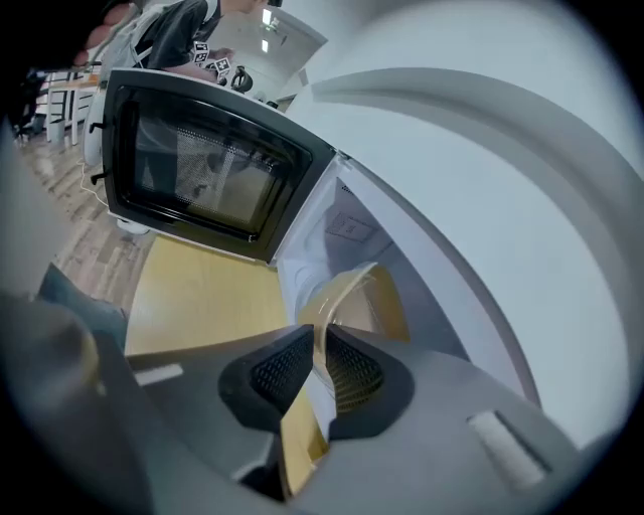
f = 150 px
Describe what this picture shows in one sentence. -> A black two-fingered gripper holds a yellowish bowl at the opening of a white microwave with its door open, while a person in a dark shirt stands in the background.
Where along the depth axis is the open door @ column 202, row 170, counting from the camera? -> The depth of the open door @ column 202, row 170 is 16.2 cm.
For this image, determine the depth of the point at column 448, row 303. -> The range from the camera to the point at column 448, row 303 is 7.9 cm.
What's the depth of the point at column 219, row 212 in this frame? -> From the lens, the point at column 219, row 212 is about 21.7 cm away.
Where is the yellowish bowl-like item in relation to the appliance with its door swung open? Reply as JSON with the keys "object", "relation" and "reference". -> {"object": "bowl", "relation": "in", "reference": "microwave"}
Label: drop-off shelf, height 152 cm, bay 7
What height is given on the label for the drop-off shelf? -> 152 cm
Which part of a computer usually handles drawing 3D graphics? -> The graphics card (GPU)
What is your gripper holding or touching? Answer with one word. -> Bowl
